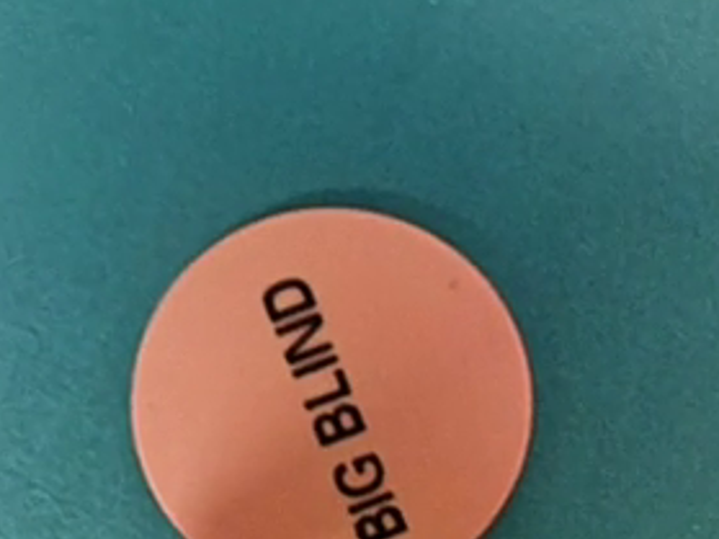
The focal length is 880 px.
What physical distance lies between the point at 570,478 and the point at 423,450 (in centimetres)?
2.0

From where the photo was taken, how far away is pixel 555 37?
108mm

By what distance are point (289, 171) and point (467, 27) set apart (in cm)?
2.9

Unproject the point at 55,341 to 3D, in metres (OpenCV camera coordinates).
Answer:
(-0.038, 0.010, 0.106)

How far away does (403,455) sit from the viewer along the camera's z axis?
10.7 centimetres

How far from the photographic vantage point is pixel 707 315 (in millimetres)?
110

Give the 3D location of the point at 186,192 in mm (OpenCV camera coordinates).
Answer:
(-21, -9, 106)

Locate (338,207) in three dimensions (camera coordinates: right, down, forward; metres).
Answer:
(-0.003, -0.008, 0.107)

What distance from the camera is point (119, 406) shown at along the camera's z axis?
10.7 cm

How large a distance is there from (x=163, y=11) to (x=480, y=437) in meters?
0.07

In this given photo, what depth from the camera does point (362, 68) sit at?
107mm

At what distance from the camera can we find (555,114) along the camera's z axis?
0.355 ft

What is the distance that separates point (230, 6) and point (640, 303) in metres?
0.07

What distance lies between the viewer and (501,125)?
0.11 metres

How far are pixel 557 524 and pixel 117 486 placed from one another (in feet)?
0.19

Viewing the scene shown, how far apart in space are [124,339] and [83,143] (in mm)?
25

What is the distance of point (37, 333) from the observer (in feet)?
0.35

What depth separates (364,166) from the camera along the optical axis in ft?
0.35
